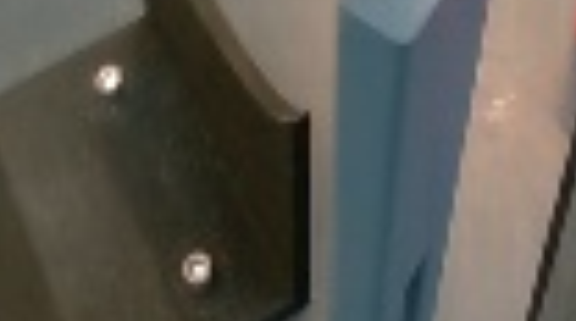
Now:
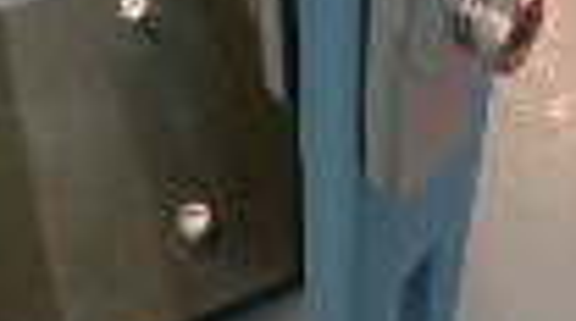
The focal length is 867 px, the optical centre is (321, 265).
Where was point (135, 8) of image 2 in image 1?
[108, 80]
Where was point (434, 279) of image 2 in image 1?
[430, 288]
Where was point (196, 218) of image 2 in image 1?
[198, 267]
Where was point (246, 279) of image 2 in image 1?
[249, 314]
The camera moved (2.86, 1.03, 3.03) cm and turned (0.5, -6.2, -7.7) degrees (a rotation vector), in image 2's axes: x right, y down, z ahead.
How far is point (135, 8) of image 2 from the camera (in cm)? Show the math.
Same point in image 1: (108, 80)
Lens distortion: small, but non-square pixels can throw off triangulation
Estimated depth ≈ 30.7 cm
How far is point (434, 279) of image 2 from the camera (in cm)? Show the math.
Same point in image 1: (430, 288)
Lens distortion: small
Without the rotation = (430, 288) rotated by (-0.5, 6.2, 7.7) degrees = (522, 317)
Disparity in x = 522 - 434 = 88 px
Pixels from centre = 522 - 321 = 201 px
Depth = (focal length · move right - pixels from centre · move ahead) / disparity = (867 · 2.86 - 201 · 3.03) / 88 = (2479.62 - 609.03) / 88 = 1870.59 / 88 = 21.3 cm
